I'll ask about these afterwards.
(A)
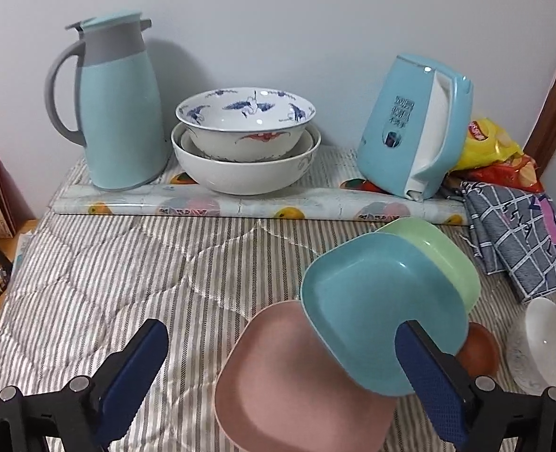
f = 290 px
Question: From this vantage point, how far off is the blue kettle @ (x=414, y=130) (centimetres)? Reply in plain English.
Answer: Roughly 34 cm.

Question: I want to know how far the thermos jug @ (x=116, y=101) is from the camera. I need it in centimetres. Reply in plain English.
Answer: That's 29 cm.

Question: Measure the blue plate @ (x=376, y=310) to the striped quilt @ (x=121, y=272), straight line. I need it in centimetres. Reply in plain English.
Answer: About 26 cm, straight-line.

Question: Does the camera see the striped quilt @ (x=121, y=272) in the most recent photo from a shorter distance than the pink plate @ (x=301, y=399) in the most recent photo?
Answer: no

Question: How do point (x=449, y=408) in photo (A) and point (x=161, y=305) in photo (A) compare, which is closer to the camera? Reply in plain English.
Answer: Point (x=449, y=408) in photo (A) is the nearer one.

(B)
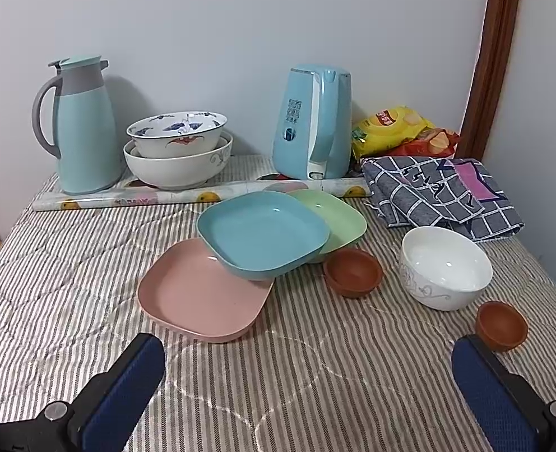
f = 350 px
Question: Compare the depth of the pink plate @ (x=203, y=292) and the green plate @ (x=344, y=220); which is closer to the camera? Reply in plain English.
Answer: The pink plate, I think.

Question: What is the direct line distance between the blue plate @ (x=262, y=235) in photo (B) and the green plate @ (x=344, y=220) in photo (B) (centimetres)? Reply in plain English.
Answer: About 14 cm, straight-line.

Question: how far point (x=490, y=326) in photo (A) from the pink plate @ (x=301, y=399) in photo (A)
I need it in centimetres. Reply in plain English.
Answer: ~25 cm

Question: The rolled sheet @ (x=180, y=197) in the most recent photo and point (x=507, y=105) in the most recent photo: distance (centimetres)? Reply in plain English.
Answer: About 73 cm apart.

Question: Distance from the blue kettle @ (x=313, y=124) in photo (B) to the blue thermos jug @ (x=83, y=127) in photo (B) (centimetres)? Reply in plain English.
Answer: Roughly 39 cm.

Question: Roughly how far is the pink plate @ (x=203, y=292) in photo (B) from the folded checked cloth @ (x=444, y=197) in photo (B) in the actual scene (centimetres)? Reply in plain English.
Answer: I'd say 42 cm.

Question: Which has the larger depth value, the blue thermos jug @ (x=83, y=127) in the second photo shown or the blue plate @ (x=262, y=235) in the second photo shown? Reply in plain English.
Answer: The blue thermos jug, it's more distant.

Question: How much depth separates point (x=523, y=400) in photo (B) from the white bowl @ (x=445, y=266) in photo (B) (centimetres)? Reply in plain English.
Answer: My estimate is 35 cm.

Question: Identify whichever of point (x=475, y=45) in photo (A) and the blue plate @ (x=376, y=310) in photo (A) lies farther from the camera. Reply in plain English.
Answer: Point (x=475, y=45) in photo (A) lies farther out.

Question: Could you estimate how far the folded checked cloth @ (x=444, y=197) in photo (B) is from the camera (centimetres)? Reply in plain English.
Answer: Depth: 54 cm.

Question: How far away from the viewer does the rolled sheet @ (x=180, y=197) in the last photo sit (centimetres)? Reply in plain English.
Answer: About 54 cm from the camera.

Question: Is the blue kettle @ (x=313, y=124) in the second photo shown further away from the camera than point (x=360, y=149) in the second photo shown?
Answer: no

